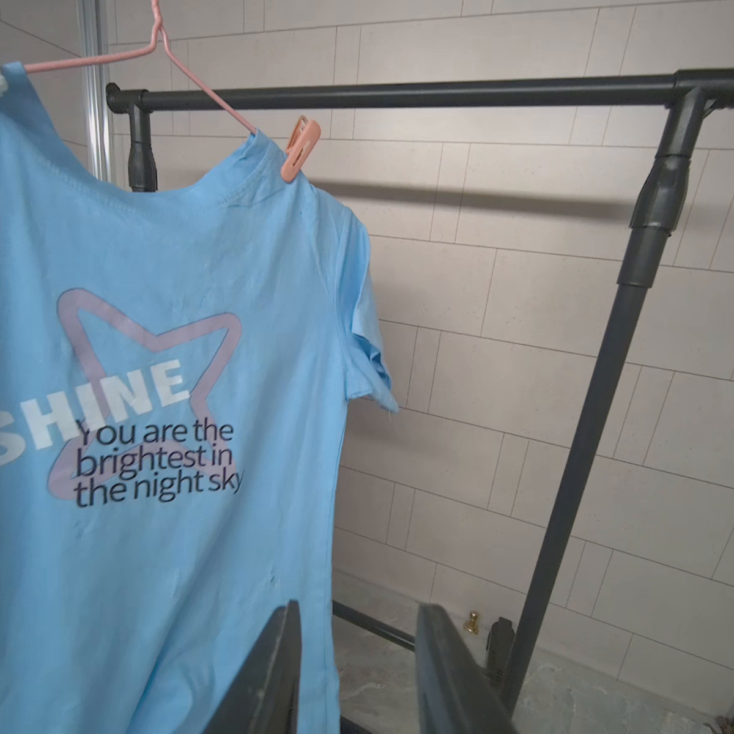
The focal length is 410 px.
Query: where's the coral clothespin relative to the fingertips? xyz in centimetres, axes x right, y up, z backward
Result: -5.2, 25.8, -28.8
